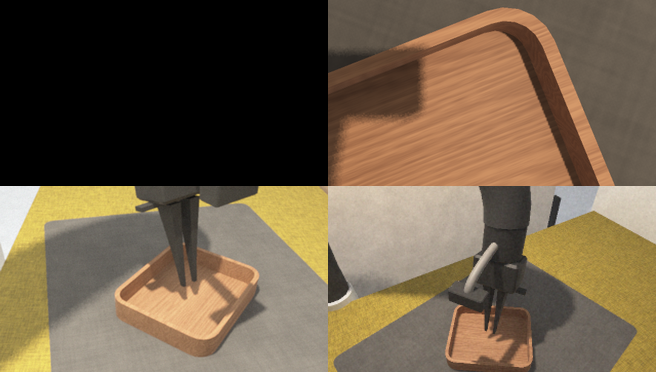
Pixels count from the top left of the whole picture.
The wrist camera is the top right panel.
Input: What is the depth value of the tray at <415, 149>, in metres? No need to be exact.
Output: 0.17 m
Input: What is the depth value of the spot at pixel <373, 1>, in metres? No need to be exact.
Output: 0.17 m
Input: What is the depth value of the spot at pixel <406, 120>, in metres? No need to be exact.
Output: 0.17 m
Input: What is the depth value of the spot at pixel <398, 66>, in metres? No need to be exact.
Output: 0.17 m
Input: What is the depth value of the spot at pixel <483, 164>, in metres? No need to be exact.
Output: 0.18 m
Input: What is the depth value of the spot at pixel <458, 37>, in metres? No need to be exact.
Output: 0.15 m
